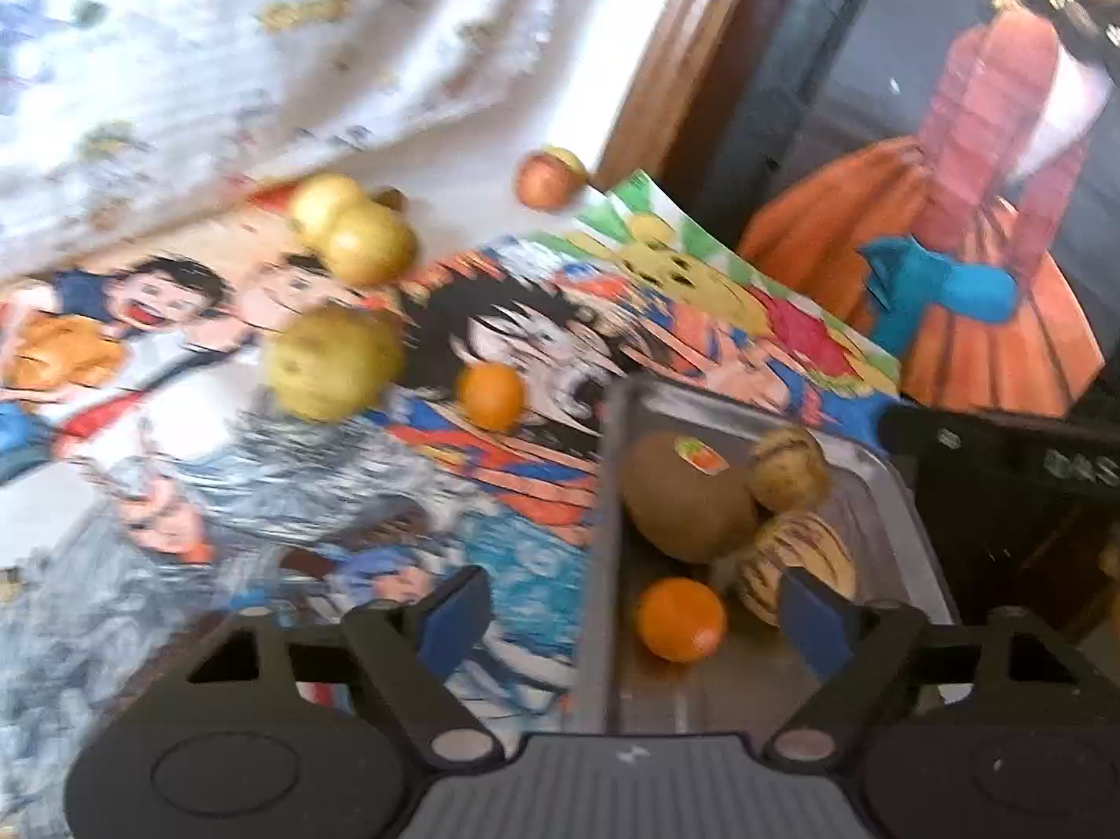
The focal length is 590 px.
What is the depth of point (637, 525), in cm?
25.1
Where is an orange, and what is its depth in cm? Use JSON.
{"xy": [681, 621], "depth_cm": 20.5}
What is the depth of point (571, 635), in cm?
20.8
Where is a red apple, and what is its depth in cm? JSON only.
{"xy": [547, 181], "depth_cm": 54.3}
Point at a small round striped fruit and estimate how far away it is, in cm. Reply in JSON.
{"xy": [788, 471], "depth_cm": 28.7}
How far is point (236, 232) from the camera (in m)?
0.307
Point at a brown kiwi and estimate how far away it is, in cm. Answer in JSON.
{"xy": [688, 499], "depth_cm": 23.5}
